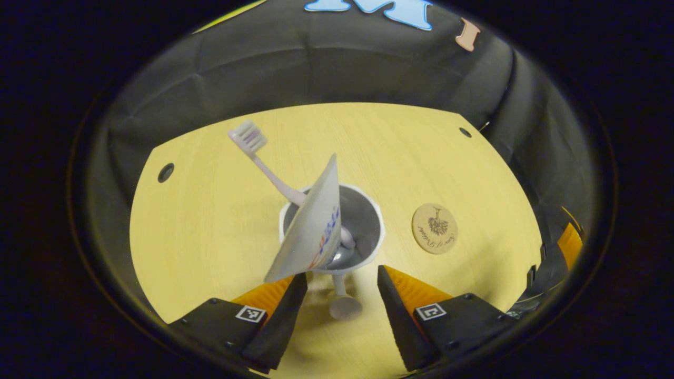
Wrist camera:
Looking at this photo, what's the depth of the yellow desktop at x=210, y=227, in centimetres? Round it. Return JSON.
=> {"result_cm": 20}
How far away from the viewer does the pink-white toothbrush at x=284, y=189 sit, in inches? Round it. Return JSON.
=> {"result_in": 4}
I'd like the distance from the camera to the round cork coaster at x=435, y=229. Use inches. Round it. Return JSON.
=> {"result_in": 9}
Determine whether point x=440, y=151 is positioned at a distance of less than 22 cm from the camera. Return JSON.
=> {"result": false}
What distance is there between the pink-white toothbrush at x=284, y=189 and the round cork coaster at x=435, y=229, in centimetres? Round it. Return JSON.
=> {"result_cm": 24}
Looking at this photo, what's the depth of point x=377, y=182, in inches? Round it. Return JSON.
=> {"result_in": 11}
